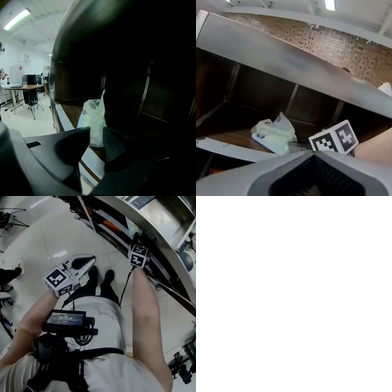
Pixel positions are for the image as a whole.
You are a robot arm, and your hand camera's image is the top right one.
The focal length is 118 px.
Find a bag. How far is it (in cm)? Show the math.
Pixel: (272, 133)
Endpoints: (264, 146), (289, 121)
Span in pixels = √((289 − 264)² + (146 − 121)²) = 35 px
Physical span ≈ 11.4 cm
Depth = focal length × physical span / span in pixels = 118 × 11.4 / 35 = 38.4 cm
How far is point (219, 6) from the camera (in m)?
2.87
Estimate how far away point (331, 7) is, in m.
1.77
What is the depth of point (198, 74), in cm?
25.9
